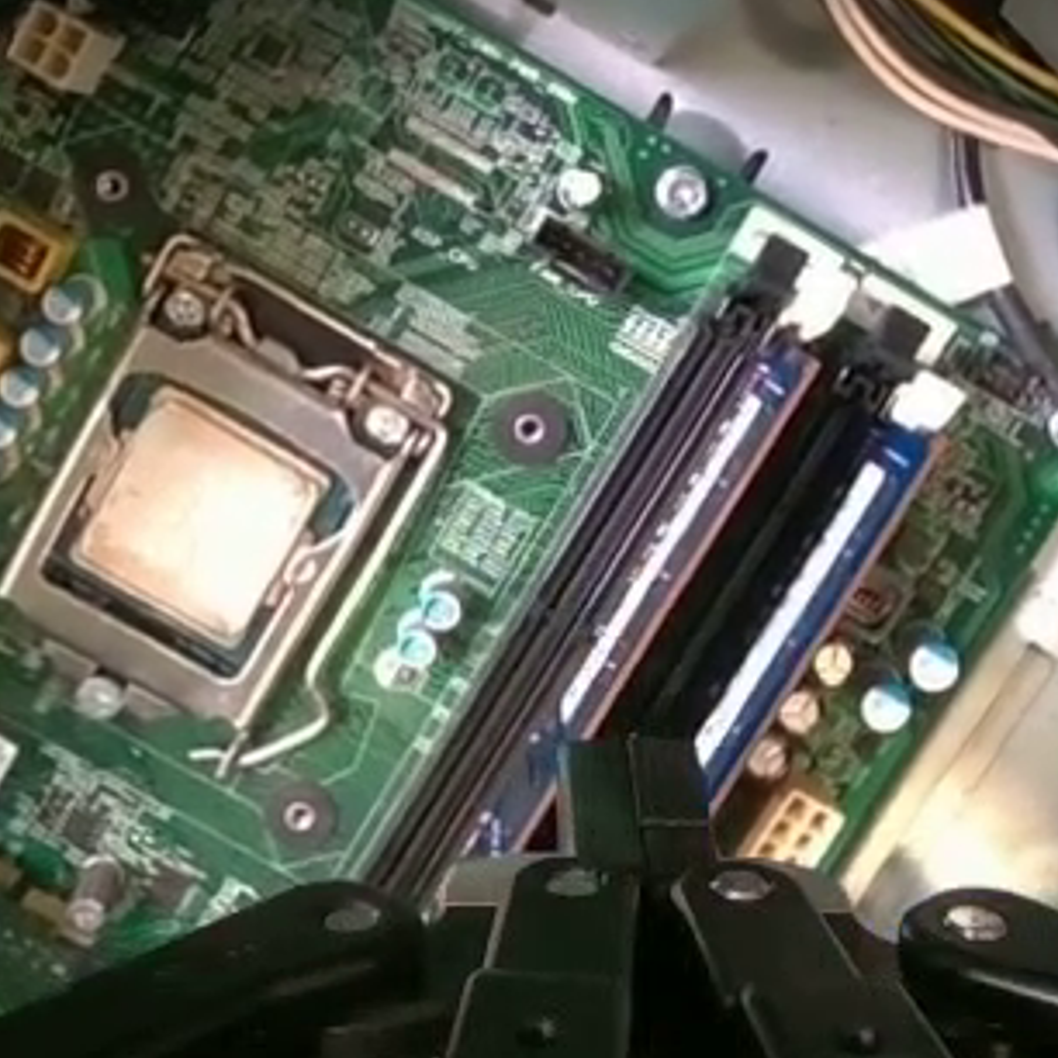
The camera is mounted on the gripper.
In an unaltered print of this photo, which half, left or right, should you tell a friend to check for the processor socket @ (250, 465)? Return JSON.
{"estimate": "left"}

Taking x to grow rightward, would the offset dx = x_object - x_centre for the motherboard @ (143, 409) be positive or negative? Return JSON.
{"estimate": "negative"}

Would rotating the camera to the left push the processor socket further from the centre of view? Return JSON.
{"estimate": "no"}

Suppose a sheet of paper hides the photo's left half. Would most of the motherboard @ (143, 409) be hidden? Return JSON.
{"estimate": "yes"}

